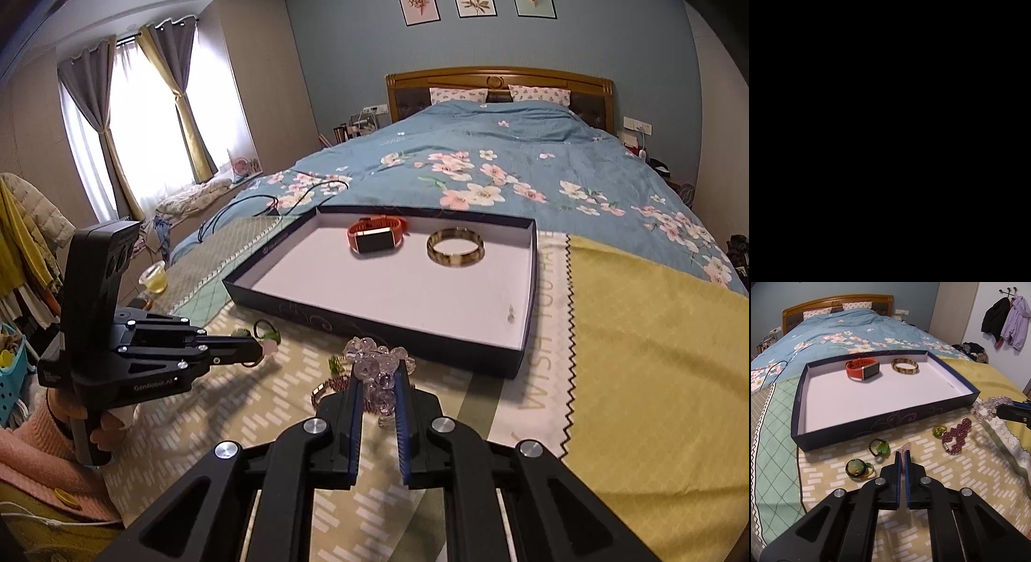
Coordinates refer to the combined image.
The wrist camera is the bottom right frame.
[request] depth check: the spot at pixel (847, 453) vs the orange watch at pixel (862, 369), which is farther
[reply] It would be the orange watch at pixel (862, 369).
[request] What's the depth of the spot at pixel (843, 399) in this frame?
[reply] About 193 millimetres.
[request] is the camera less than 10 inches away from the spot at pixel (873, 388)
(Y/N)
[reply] Y
